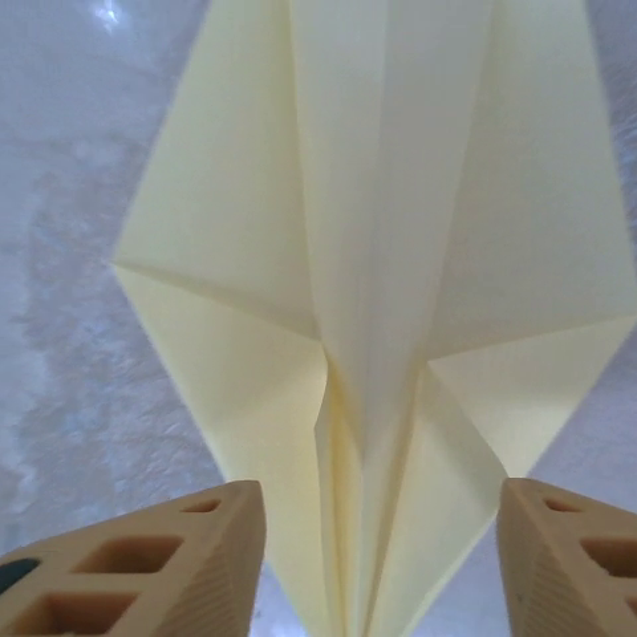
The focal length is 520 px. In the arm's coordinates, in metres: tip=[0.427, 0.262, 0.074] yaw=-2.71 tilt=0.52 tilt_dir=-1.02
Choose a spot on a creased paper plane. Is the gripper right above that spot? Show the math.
Creased paper plane: pixel (370, 266)
Going straight down, the gripper lands at: (396, 449)
Error right in the picture ~ -0.007 m
Error up in the picture ~ 0.051 m
Picture right, in the arm's axes = (cos(yaw), sin(yaw)) = (cos(-2.71), sin(-2.71)) = (-0.908, -0.418)
Picture up, in the arm's axes = (-sin(yaw), cos(yaw)) = (0.418, -0.908)
Move = error right * picture right + error up * picture up = -0.007 * (-0.908, -0.418) + 0.051 * (0.418, -0.908) = (0.028, -0.043) m
Target = tip + move = (0.427, 0.262) + (0.028, -0.043) = (0.455, 0.219) m
Distance to move = sqrt(0.028**2 + (-0.043)**2) = 0.051 m
Lined up (within 0.02 m)? 0.051 >= 0.02, so no
